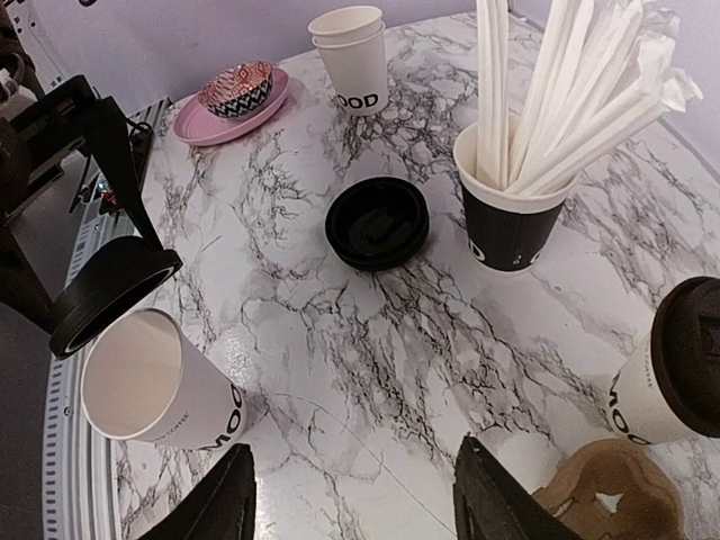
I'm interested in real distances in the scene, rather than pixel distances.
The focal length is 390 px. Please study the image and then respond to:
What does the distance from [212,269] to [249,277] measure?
1.92 inches

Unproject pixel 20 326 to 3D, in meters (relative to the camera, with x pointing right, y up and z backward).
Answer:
(-0.479, -0.086, -0.417)

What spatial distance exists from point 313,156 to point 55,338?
0.364m

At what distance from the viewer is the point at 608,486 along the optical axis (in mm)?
188

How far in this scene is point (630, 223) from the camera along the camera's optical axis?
308mm

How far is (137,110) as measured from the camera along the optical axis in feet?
2.277

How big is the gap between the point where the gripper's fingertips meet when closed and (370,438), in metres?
0.183

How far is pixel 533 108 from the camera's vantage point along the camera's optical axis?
0.761 ft

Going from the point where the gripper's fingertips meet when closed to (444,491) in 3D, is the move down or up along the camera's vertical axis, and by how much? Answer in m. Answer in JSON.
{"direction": "down", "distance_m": 0.100}

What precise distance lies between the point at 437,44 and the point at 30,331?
76.3 cm

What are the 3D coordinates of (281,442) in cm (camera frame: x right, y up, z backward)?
(-5.2, -13.3, -27.2)

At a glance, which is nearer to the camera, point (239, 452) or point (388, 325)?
point (239, 452)

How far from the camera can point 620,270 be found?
285 millimetres

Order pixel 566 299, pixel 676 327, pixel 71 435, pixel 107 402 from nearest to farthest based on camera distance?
pixel 676 327, pixel 107 402, pixel 566 299, pixel 71 435

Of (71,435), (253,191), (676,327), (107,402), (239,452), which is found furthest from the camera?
(253,191)

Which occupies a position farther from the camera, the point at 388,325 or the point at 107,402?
the point at 388,325

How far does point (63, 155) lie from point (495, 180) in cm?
27.7

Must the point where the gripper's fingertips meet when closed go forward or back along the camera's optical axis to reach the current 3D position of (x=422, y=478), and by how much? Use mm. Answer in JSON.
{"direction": "forward", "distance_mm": 144}

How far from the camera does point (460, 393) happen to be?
10.46 inches

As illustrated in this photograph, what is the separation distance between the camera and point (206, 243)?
409 millimetres

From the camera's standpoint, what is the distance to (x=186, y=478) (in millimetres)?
266

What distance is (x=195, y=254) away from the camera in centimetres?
40.2

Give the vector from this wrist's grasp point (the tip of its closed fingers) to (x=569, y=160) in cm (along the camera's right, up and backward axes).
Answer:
(10.9, 10.5, -7.5)

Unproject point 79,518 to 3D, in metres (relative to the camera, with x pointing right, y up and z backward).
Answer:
(-0.262, -0.242, -0.255)

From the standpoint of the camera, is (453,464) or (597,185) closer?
(453,464)

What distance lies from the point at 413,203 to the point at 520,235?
10.7 centimetres

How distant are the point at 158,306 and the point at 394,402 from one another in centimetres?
26.2
